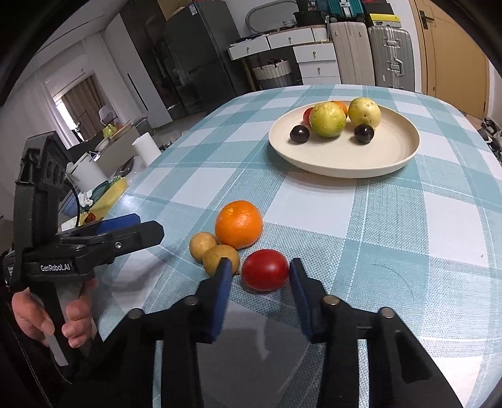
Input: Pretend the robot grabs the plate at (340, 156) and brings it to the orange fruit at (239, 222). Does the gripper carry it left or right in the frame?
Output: left
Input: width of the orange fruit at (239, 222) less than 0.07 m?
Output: yes
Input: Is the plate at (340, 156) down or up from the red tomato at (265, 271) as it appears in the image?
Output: up
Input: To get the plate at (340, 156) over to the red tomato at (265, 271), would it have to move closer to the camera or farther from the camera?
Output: closer
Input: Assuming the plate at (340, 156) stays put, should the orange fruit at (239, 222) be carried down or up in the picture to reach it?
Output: up
